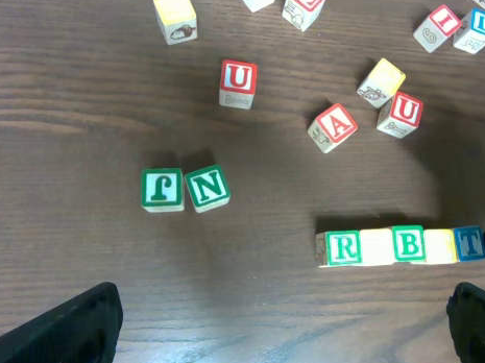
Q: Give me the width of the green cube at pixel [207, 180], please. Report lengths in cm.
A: 3.0 centimetres.
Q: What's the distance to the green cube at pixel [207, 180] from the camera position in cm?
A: 26.9 centimetres.
